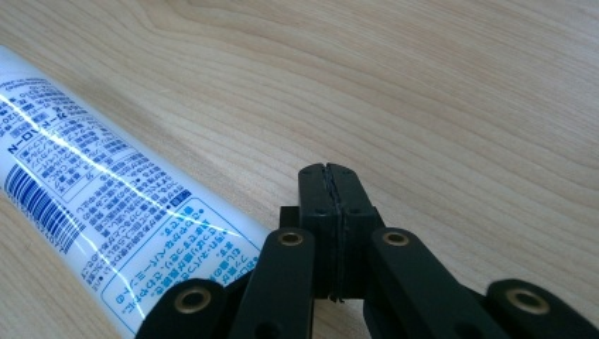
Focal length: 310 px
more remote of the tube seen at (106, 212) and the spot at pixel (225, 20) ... the spot at pixel (225, 20)
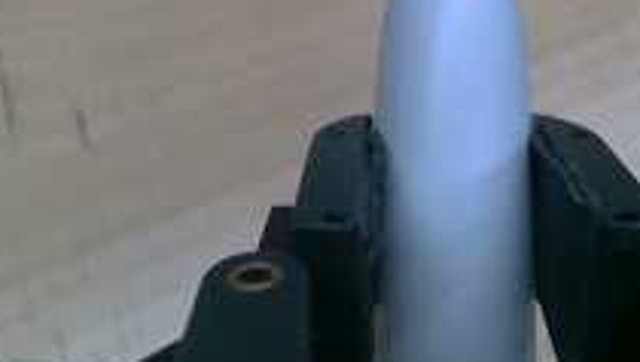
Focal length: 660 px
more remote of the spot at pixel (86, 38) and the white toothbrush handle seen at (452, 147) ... the spot at pixel (86, 38)
